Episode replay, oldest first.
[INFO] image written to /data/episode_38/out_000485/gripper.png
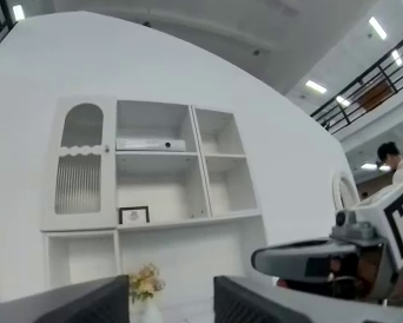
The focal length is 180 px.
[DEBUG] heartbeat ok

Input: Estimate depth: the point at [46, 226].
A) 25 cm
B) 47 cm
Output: B)
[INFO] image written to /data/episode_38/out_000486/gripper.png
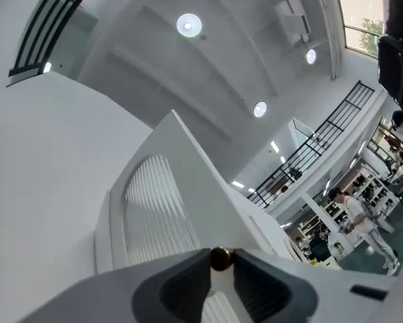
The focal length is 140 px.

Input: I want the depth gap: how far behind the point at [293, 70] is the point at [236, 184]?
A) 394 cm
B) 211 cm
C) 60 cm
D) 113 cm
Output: B)
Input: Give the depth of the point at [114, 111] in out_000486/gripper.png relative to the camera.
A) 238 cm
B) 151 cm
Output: B)
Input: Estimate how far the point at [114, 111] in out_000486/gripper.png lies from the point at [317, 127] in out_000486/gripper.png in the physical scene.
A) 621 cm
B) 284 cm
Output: A)
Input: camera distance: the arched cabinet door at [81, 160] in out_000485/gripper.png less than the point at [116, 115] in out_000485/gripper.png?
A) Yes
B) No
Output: A)
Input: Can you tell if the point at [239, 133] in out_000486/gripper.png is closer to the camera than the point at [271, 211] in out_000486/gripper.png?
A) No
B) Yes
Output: A)
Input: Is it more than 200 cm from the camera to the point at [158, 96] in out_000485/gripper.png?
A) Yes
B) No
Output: B)
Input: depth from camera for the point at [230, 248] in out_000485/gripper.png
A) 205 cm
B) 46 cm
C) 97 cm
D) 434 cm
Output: C)
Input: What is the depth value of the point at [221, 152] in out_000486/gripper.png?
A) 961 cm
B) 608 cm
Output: B)
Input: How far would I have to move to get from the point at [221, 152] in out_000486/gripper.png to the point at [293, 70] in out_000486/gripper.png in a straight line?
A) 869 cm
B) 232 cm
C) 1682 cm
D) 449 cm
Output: D)
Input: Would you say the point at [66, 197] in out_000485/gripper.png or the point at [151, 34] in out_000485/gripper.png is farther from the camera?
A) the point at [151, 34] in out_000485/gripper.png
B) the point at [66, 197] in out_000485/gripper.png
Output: A)
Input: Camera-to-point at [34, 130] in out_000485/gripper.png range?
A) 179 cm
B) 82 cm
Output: B)
